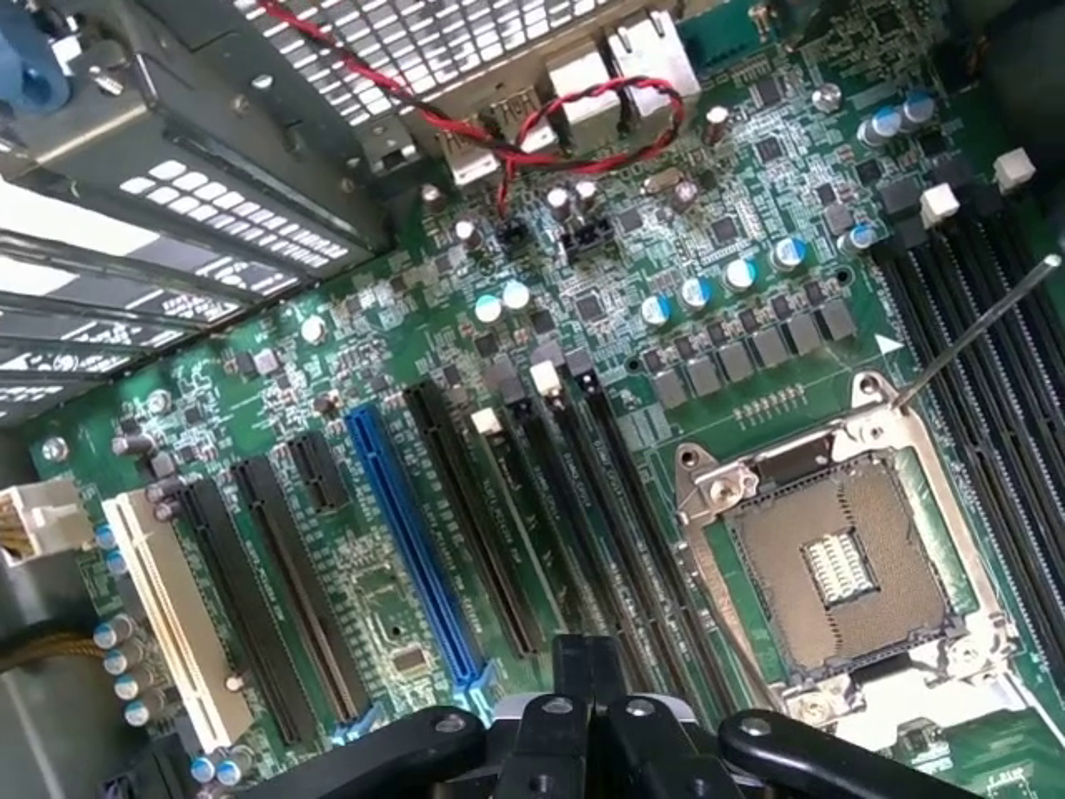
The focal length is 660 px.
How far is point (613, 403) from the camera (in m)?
0.202
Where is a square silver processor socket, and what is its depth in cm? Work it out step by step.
Pixel: (841, 575)
Edges: (790, 436), (901, 716)
Size in pixels = √((901 − 790)² + (716 − 436)²) = 301 px
Physical size ≈ 8.7 cm
Depth = focal length × physical size ÷ size in pixels = 660 × 8.7 ÷ 301 = 19.1 cm
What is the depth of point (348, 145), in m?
0.176
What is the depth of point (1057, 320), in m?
0.182
